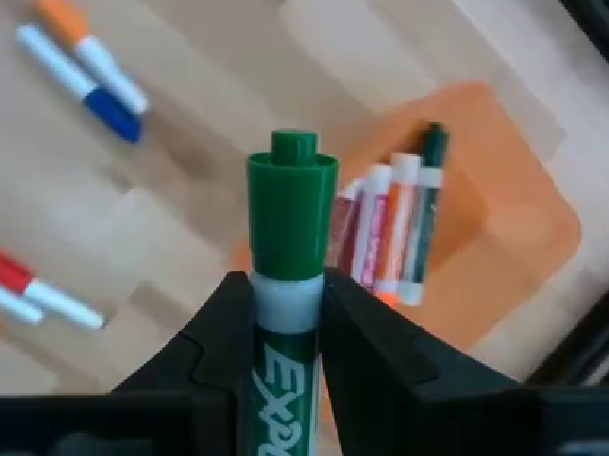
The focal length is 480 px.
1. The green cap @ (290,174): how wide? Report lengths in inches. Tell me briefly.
0.6in wide.
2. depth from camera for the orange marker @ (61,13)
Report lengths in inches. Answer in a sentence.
The depth is 10.4in.
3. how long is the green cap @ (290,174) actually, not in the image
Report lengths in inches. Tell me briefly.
Best guess, 1.1in.
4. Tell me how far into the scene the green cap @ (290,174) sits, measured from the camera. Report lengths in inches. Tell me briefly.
Approximately 3.5in.
